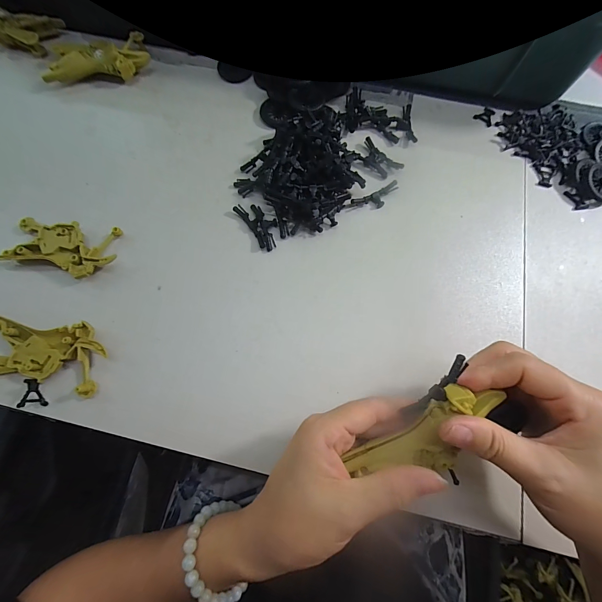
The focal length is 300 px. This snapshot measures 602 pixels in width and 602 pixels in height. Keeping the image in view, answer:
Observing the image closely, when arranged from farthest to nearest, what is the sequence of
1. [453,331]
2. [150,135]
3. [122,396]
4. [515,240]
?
[150,135] > [515,240] > [453,331] > [122,396]

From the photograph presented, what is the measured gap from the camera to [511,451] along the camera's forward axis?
0.151 m

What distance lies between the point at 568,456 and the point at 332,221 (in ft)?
0.731

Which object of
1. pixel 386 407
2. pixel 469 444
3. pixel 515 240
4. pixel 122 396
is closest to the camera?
pixel 469 444

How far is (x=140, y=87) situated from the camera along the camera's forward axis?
33.2 cm

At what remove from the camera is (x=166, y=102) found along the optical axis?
0.324 meters

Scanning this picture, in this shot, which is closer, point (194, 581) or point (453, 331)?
point (194, 581)

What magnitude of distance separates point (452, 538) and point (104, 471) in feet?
1.814

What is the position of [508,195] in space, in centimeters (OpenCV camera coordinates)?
(20.4, -10.4, 29.5)

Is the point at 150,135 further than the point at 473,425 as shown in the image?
Yes

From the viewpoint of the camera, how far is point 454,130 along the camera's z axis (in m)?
0.320

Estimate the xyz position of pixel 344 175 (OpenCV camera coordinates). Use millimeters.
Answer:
(39, -113, 269)

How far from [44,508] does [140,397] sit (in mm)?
355

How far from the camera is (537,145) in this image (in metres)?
0.303

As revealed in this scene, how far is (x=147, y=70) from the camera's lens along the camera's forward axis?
33.9cm

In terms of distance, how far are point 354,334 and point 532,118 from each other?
12.04 inches

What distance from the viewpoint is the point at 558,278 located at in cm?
26.9

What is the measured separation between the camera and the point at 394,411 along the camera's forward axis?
7.13 inches

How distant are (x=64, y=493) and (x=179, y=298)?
41.7 cm

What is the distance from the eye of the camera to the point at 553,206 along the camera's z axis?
11.45 inches

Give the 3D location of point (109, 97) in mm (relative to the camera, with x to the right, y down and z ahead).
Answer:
(-207, -219, 323)

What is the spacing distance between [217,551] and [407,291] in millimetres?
230

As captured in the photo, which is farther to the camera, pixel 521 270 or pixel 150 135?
pixel 150 135
